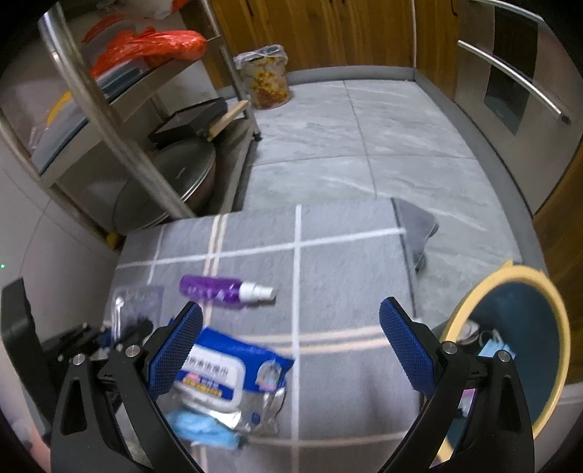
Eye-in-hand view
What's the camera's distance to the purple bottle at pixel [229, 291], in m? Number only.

0.250

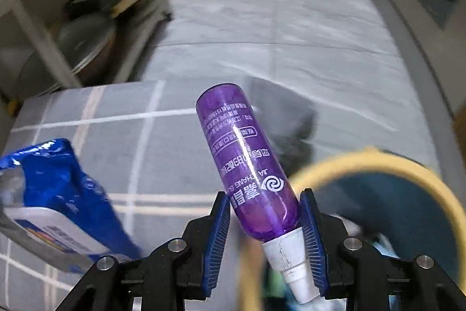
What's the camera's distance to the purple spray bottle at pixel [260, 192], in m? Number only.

0.113

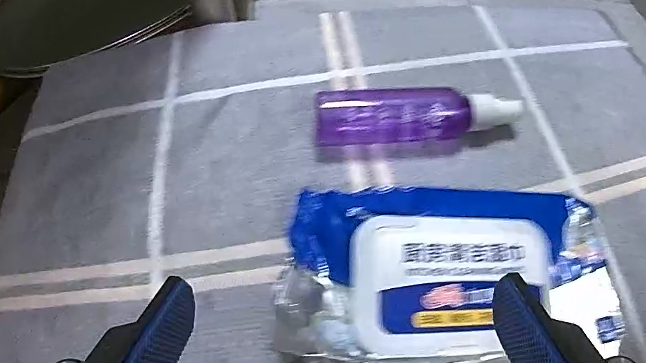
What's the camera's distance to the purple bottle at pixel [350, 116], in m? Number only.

0.237

